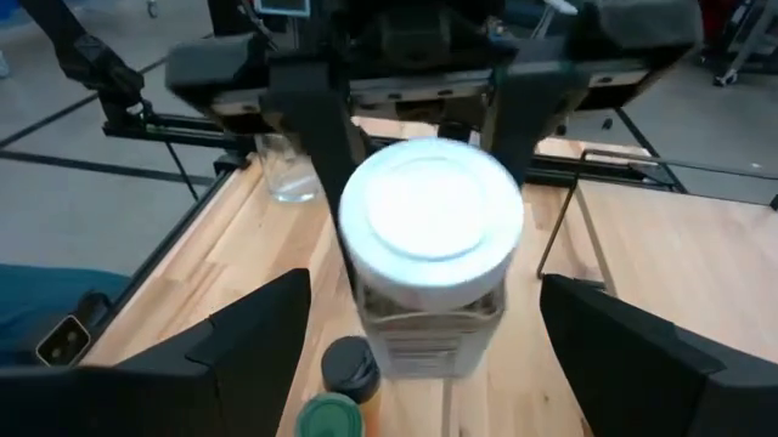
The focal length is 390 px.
If I nudge the green-lidded jar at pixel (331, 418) horizontally to increase its separation from the gripper, does it move left or right?
=> Left.
Gripper yanks the green-lidded jar sideways, camera view: which way does it go, left or right?
=> Right.
Suppose the image is a map with north at the bottom. Is the green-lidded jar north of the lid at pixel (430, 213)?
=> Yes.
